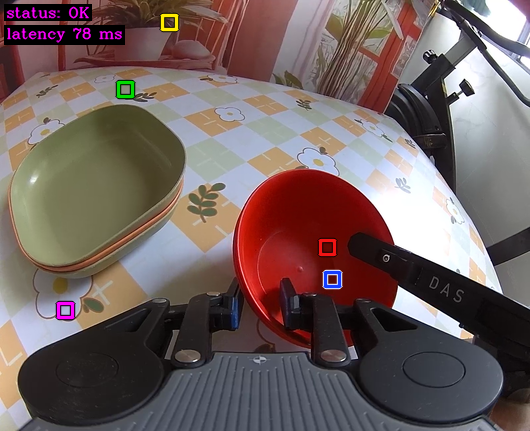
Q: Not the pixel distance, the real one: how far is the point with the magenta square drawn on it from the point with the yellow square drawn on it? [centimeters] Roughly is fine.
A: around 55 cm
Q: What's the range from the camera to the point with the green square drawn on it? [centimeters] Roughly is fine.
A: around 30 cm
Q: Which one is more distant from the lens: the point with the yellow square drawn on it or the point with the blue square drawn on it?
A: the point with the yellow square drawn on it
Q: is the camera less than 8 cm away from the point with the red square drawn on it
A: no
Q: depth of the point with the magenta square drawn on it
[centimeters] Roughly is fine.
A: around 13 cm
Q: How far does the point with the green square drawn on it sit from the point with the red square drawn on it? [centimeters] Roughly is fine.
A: around 36 cm
